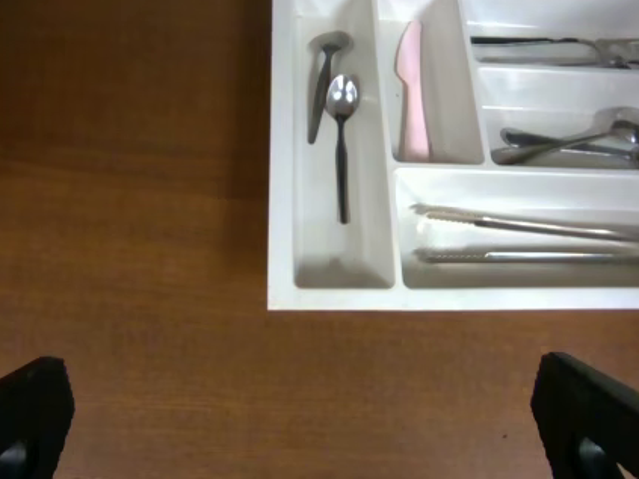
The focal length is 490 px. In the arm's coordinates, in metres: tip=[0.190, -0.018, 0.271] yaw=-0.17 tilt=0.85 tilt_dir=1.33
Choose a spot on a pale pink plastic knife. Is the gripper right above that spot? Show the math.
Pale pink plastic knife: at (414, 145)
Where the gripper would land: (269, 403)
Error right in the picture ~ 0.120 m
Error up in the picture ~ 0.217 m
Picture right, in the arm's axes = (cos(yaw), sin(yaw)) = (cos(-0.17), sin(-0.17)) = (0.986, -0.169)
Picture up, in the arm's axes = (-sin(yaw), cos(yaw)) = (0.169, 0.986)
Move = error right * picture right + error up * picture up = 0.120 * (0.986, -0.169) + 0.217 * (0.169, 0.986) = (0.155, 0.194) m
Target = tip + move = (0.190, -0.018) + (0.155, 0.194) = (0.345, 0.176) m
Distance to move = sqrt(0.155**2 + 0.194**2) = 0.248 m
Lined up (within 0.02 m)? 0.248 >= 0.02, so no
